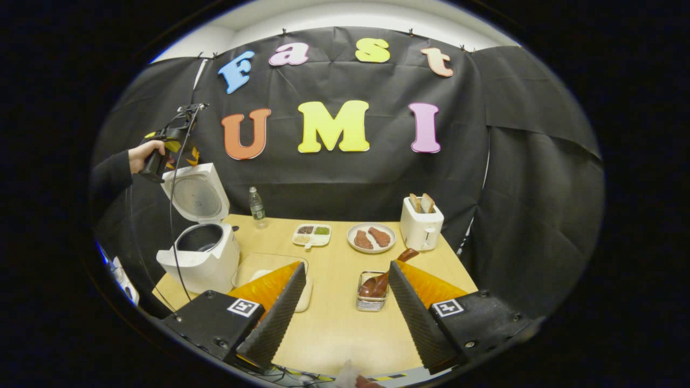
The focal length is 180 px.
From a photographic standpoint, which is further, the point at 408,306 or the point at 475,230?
the point at 475,230

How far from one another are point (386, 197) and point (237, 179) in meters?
0.842

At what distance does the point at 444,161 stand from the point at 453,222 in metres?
0.437

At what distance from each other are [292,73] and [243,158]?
60.5 centimetres

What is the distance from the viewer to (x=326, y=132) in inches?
31.72

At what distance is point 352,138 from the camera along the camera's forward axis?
32.02 inches

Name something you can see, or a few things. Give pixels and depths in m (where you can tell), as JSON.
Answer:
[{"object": "white rice cooker", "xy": [199, 261]}, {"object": "wooden spoon", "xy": [382, 279], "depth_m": 0.358}, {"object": "toaster", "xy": [421, 223], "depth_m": 0.544}, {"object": "wooden table", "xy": [333, 328], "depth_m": 0.301}, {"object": "water bottle", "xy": [257, 202]}, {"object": "metal mesh chopstick holder", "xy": [370, 302]}]

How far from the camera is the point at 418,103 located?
2.401 ft

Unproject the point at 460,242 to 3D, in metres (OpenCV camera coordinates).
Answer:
(0.783, 0.351, 0.986)

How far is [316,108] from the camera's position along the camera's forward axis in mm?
761

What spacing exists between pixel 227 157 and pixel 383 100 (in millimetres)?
923

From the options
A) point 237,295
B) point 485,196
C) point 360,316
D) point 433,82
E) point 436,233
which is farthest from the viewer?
point 485,196

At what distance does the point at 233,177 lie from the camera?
85.2cm

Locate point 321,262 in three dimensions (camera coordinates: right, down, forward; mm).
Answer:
(-90, 254, 563)

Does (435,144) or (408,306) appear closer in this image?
(408,306)

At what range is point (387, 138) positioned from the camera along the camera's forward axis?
0.804 meters

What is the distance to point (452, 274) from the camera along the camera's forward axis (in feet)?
1.467

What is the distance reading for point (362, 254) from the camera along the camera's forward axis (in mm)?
606
